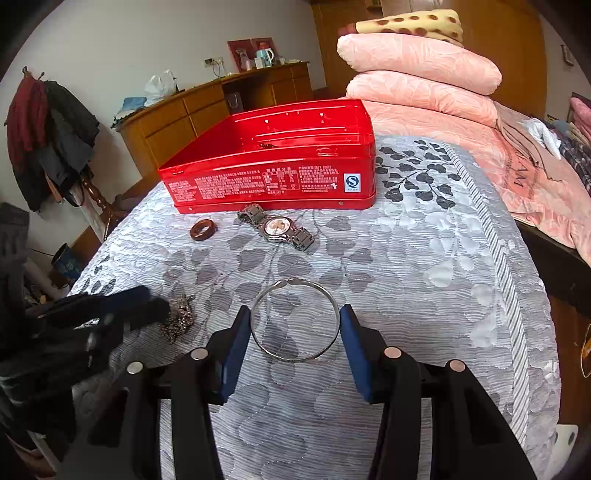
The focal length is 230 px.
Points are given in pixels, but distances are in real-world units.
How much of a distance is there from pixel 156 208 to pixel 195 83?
2147 millimetres

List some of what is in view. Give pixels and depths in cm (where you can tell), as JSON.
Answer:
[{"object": "grey leaf-patterned quilted bedspread", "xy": [424, 266], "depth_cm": 15.8}, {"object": "round brown wooden ring", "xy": [202, 229]}, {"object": "pale dial", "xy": [279, 227], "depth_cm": 21.2}, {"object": "thin silver metal bangle", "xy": [294, 319]}, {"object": "yellow brown-spotted blanket", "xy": [413, 24]}]

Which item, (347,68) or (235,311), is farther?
(347,68)

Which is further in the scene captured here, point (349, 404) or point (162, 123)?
point (162, 123)

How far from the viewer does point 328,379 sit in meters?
0.115

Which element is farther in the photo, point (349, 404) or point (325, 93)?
point (325, 93)

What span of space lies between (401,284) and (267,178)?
6.01 inches

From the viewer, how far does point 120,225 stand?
0.306m

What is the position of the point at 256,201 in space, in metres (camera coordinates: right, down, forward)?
(-0.041, -0.041, 0.235)

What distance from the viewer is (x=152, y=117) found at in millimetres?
1153

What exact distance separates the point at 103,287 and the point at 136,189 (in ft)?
6.084

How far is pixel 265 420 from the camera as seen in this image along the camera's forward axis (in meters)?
0.101

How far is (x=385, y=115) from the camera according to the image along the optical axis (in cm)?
65.4

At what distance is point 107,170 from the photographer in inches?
51.47

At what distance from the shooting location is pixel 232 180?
222 mm

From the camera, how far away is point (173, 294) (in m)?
0.181

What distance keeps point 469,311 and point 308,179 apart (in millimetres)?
177

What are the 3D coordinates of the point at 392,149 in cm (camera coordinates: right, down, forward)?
(15.0, -14.2, 31.0)
